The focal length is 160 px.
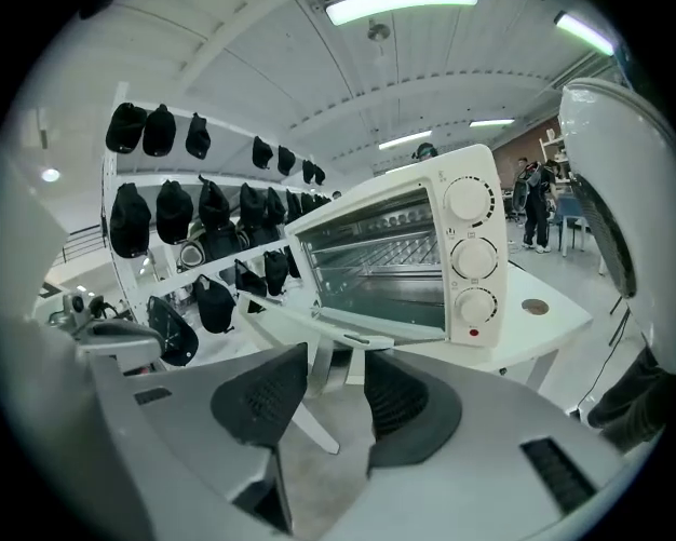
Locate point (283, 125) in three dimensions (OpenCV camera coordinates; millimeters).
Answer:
(-900, -2376, 2069)

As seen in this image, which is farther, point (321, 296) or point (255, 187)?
point (255, 187)

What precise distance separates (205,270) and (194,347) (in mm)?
311

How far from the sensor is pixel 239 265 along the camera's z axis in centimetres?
72.4

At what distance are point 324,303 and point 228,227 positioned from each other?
2.673ft

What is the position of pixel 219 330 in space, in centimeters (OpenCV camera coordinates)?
(-50.4, 26.0, 58.5)

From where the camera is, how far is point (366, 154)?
13.443 feet

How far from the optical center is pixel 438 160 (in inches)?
5.62

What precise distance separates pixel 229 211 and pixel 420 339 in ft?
2.925

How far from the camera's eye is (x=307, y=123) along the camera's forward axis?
2.151 m

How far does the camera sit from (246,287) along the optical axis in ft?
2.324

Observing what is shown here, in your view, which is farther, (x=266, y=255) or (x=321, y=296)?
(x=266, y=255)

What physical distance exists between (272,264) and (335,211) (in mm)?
717

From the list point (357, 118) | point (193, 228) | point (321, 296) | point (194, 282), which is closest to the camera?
point (321, 296)

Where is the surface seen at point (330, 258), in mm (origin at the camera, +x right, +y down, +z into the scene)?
(-20, -33, 454)

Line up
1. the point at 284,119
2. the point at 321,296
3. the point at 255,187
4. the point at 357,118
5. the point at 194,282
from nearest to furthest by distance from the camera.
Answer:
the point at 321,296, the point at 194,282, the point at 255,187, the point at 284,119, the point at 357,118

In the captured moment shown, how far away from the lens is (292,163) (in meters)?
1.231

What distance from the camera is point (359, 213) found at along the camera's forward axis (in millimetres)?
262

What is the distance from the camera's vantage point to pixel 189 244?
64.9 centimetres

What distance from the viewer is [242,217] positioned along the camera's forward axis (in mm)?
801

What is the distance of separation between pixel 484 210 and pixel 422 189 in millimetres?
75

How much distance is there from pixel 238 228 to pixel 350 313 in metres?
0.955

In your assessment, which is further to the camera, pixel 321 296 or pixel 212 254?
pixel 212 254
